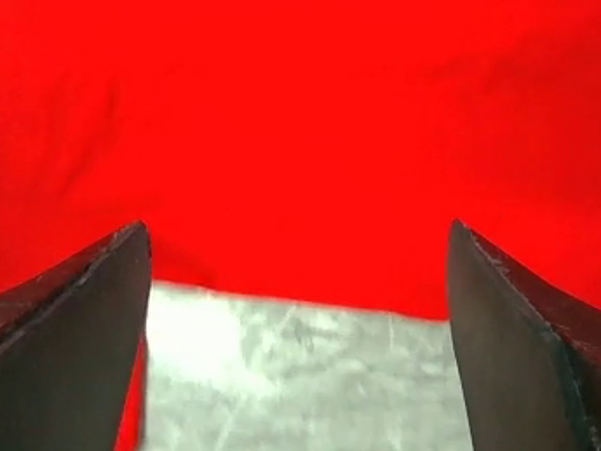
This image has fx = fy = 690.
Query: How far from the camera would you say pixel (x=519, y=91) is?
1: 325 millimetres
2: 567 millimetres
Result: 1
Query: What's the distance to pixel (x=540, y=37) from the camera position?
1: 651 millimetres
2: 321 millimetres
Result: 2
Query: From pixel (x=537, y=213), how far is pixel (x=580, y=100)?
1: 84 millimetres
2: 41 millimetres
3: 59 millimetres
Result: 3
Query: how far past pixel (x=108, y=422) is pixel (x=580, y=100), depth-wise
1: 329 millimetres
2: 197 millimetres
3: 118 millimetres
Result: 2
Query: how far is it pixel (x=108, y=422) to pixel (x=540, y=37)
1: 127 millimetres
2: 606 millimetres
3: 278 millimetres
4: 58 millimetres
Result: 3
